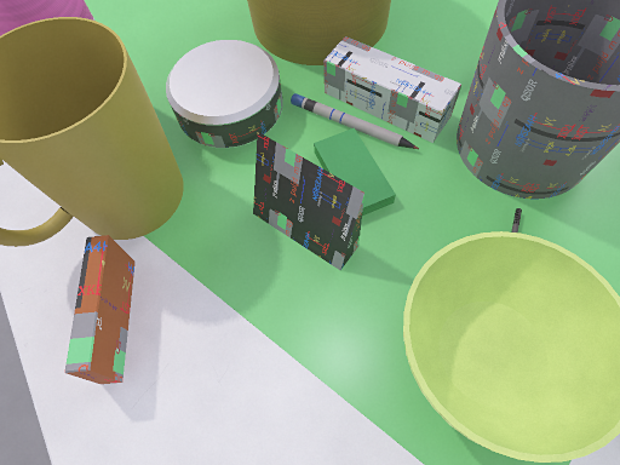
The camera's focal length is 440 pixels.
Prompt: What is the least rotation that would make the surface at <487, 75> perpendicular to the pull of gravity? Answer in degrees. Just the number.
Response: 89

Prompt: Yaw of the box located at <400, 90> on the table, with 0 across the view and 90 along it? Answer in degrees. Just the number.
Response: 34

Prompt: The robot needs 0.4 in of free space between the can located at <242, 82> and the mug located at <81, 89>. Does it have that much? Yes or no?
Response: Yes.

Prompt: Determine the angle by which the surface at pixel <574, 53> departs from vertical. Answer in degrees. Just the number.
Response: 2

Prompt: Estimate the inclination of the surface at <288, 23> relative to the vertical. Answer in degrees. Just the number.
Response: 2

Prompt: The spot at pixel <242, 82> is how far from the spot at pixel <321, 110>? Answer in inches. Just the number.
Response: 2.5

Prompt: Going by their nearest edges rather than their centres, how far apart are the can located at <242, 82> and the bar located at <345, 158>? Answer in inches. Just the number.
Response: 1.5

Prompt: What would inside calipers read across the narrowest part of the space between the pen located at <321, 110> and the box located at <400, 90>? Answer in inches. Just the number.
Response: 0.4

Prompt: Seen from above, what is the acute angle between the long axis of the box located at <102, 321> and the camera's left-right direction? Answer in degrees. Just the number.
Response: 85

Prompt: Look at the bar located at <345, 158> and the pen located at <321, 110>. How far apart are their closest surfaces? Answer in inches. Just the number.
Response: 0.2

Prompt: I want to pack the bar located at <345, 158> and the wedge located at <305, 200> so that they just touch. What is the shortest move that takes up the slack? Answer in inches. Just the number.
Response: 0.5

